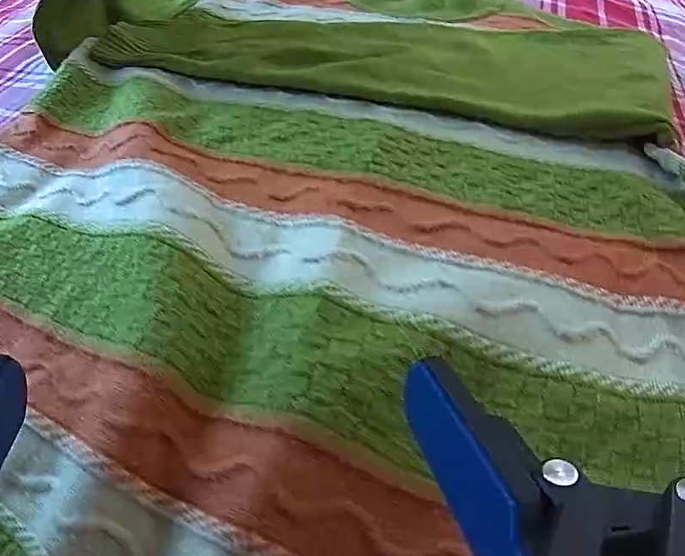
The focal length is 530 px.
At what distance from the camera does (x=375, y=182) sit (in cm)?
21.0

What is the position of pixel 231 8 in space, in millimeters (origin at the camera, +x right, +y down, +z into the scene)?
(-81, -216, 372)

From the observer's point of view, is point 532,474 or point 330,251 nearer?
point 532,474

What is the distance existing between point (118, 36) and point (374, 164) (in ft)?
0.706

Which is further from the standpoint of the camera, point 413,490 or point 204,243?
point 204,243

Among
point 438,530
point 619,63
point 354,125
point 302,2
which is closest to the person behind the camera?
point 438,530

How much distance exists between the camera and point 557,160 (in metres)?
0.231

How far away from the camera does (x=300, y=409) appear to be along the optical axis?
13.6 cm

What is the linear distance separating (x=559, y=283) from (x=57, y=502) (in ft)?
0.571

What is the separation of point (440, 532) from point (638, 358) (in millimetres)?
87

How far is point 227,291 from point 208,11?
0.939ft

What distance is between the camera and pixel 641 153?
233 millimetres

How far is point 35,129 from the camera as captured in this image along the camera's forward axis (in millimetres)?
253

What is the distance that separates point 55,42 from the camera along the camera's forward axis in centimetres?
29.0

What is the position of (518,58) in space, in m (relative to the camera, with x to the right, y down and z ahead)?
(0.115, -0.128, 0.290)

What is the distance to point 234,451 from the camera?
13.2 centimetres

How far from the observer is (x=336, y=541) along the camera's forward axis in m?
0.120

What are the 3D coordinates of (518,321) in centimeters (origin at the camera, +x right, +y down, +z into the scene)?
(5.8, 1.5, 16.4)

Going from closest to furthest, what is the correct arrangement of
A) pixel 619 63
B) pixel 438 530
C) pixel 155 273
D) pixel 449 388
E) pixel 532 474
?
1. pixel 532 474
2. pixel 449 388
3. pixel 438 530
4. pixel 155 273
5. pixel 619 63

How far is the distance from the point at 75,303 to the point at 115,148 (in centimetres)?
9.3

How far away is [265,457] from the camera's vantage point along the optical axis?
0.128m

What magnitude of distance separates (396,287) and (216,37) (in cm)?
23.0
